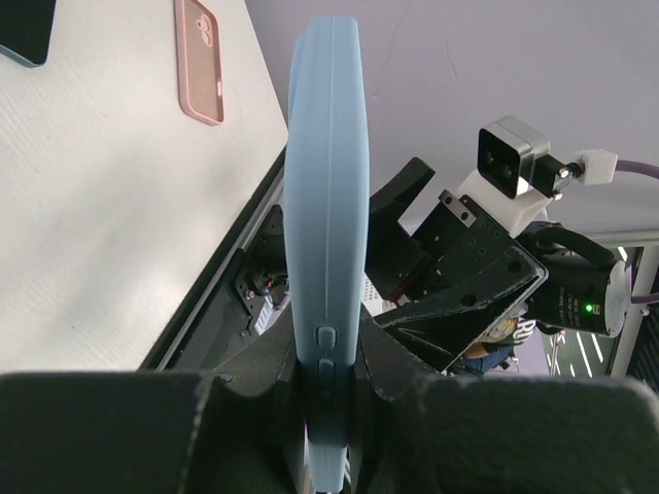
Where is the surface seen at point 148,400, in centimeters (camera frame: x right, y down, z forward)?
(-1.5, 1.2, 3.3)

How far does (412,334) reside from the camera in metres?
0.255

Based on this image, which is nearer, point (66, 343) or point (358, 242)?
point (358, 242)

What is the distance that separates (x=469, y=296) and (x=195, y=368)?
0.351 meters

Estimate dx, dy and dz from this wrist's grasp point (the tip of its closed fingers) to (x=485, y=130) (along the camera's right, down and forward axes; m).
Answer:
(0.105, -0.101, 0.122)

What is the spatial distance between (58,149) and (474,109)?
653 mm

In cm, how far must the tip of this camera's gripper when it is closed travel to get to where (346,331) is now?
7.0

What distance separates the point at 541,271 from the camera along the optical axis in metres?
0.243

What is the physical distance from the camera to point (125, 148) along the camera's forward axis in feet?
1.296

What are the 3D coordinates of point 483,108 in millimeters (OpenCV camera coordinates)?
(273, -262, 725)

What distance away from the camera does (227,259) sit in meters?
0.555

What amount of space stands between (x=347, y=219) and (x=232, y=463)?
1.49 inches

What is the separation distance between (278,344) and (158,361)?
0.381 meters

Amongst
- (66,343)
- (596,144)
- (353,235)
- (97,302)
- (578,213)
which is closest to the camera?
(353,235)

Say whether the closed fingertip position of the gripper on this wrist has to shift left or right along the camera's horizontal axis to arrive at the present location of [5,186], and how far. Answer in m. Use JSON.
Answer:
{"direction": "left", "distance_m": 0.235}

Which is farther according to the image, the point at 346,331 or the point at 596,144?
the point at 596,144

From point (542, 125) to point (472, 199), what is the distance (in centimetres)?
53.7

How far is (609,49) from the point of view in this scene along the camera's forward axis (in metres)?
0.624

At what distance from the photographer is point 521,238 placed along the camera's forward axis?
0.338 metres

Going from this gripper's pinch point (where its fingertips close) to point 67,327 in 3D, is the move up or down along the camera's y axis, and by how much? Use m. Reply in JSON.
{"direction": "down", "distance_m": 0.044}

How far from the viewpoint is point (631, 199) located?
2.549 ft

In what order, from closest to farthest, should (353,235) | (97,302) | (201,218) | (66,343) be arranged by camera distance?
(353,235), (66,343), (97,302), (201,218)

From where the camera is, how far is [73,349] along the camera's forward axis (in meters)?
0.331

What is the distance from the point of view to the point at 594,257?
294mm

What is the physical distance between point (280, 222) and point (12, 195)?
15.99 inches

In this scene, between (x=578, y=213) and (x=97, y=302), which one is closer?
(x=97, y=302)

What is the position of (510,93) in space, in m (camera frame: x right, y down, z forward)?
(0.310, -0.280, 0.699)
